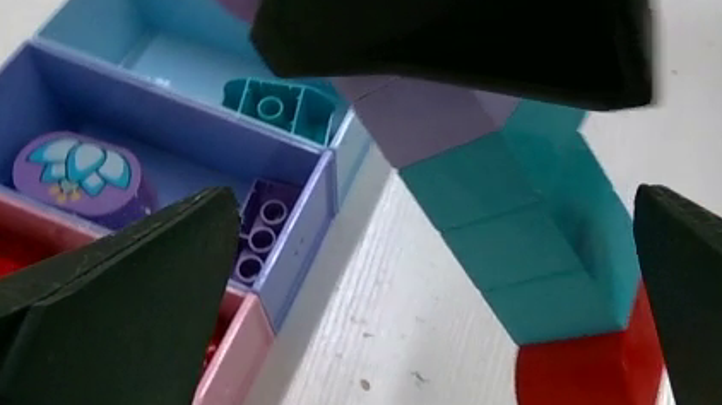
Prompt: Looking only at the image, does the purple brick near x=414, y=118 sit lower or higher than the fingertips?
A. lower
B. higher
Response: B. higher

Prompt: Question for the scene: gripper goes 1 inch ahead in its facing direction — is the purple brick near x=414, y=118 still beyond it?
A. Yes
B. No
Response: B. No

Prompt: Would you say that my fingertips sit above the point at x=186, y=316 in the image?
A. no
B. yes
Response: B. yes

